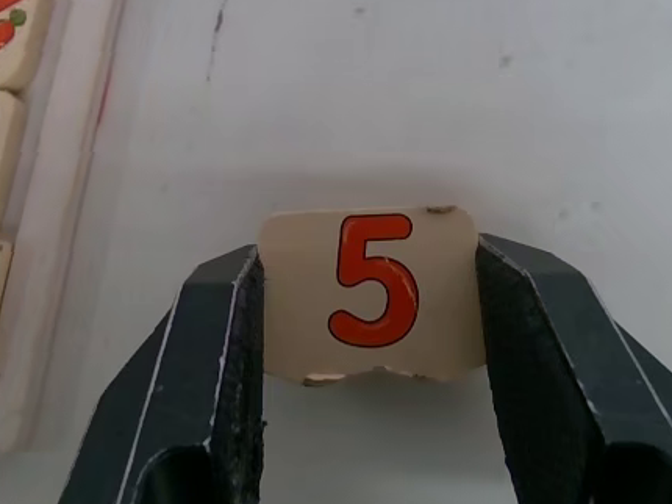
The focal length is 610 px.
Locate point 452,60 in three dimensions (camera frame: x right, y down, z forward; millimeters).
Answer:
(21, -35, 111)

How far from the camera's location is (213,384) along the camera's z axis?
6.4cm

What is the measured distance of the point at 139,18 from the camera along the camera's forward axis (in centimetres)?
11.6

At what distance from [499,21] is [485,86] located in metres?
0.013

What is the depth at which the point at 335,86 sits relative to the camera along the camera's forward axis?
112 millimetres

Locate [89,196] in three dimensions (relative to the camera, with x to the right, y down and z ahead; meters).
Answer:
(-0.045, -0.010, 0.110)

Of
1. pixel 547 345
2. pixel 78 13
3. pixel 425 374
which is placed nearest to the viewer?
pixel 547 345

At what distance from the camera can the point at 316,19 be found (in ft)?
0.374

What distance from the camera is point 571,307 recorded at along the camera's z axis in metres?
0.072

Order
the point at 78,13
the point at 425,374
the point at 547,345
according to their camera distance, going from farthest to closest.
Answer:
the point at 78,13
the point at 425,374
the point at 547,345

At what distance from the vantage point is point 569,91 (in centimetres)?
10.9

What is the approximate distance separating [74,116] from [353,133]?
0.172 feet

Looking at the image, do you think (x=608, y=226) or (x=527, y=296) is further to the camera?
(x=608, y=226)

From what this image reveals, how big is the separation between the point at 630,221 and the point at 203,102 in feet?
0.257

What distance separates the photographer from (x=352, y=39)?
113 millimetres

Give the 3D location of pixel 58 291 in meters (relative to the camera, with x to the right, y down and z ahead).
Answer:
(-0.050, 0.007, 0.107)

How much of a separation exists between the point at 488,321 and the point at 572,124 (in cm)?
4.1

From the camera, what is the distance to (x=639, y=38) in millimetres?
110

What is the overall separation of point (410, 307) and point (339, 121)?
1.46 inches

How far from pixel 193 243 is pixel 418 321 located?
0.138ft

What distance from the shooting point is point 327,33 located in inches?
4.47

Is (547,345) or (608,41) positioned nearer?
(547,345)
